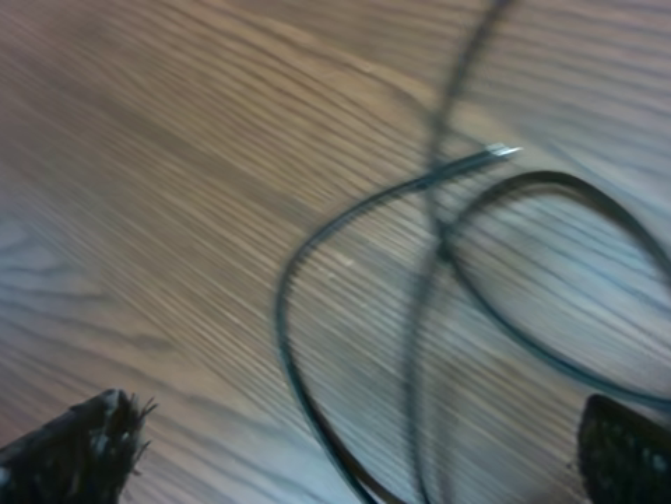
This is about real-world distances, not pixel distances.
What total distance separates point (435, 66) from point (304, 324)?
0.419 ft

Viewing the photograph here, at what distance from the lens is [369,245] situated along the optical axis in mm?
199

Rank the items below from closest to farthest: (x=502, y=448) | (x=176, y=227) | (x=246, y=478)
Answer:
(x=502, y=448)
(x=246, y=478)
(x=176, y=227)

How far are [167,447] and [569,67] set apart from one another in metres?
0.25

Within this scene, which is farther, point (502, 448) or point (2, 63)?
point (2, 63)

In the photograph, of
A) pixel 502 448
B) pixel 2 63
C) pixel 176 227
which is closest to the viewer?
pixel 502 448

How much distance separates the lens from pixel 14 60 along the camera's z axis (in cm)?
28.4

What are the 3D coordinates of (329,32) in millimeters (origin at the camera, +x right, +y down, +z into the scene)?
(-3, -103, 214)

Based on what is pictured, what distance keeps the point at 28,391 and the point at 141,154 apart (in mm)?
145

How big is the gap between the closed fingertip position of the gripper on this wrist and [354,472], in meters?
0.12

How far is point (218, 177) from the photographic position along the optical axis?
228 mm

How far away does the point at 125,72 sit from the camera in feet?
0.83

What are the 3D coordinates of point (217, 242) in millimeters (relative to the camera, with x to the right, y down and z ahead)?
(-57, -5, 226)

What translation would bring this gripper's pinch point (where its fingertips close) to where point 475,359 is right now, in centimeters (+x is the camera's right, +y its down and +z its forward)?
(5.1, 0.9, 8.5)

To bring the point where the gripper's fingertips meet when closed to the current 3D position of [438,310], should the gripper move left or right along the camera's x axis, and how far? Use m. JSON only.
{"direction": "right", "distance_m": 0.037}

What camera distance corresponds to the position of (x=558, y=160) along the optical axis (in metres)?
0.17

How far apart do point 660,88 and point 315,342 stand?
0.17 m

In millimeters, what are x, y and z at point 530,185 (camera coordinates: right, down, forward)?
(79, -27, 178)

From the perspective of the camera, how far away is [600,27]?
173 millimetres

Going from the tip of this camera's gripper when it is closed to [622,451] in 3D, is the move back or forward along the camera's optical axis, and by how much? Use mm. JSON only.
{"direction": "back", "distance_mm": 18}

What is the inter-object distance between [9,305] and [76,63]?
0.471 feet

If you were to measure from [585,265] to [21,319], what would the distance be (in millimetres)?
292

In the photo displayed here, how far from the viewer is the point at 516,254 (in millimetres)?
178

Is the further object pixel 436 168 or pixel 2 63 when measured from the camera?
pixel 2 63

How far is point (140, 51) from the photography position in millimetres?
251

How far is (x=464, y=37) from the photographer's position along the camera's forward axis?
0.627ft

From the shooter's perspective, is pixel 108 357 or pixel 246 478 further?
pixel 108 357
